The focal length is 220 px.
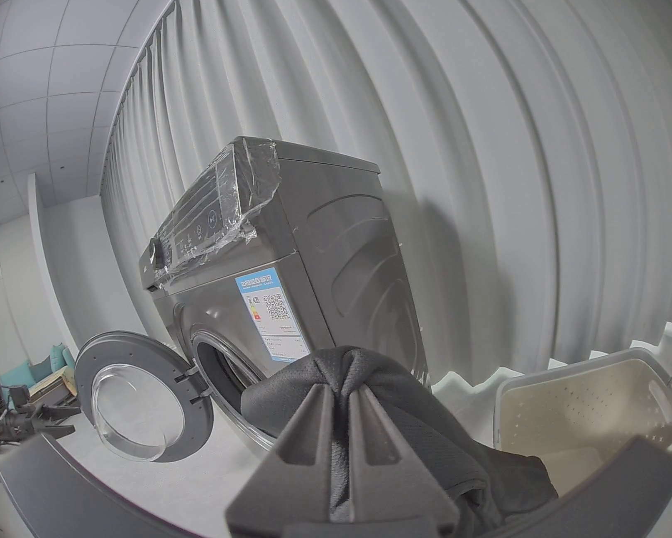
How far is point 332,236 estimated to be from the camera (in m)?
0.265

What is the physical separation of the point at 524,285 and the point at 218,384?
936 mm

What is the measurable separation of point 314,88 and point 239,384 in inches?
39.56

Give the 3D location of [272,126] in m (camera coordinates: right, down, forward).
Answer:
(-0.256, -0.579, 0.758)

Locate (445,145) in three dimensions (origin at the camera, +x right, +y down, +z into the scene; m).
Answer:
(0.296, -0.334, 0.497)

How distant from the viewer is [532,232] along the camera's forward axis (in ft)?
1.533

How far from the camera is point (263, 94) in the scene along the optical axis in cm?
72.3

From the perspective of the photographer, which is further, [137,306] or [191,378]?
[137,306]

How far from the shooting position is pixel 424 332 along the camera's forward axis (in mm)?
721

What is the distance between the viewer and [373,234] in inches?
15.02

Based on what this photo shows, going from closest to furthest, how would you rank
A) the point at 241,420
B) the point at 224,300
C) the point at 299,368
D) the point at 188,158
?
1. the point at 299,368
2. the point at 224,300
3. the point at 241,420
4. the point at 188,158

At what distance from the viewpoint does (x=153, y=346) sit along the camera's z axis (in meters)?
0.438

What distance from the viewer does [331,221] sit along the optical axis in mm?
272

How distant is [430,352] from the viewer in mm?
742

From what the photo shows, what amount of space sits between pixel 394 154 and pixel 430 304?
509mm

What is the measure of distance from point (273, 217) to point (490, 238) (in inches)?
26.05

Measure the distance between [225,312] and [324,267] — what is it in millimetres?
146

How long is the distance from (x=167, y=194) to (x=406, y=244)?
58.65 inches

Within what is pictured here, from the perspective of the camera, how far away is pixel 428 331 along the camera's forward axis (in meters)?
0.724

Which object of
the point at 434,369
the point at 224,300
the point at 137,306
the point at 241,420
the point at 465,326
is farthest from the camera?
the point at 137,306

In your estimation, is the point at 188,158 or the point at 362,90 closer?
the point at 362,90

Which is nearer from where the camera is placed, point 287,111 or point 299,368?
point 299,368

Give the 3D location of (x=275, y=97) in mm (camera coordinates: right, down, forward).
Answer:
(-241, -682, 700)
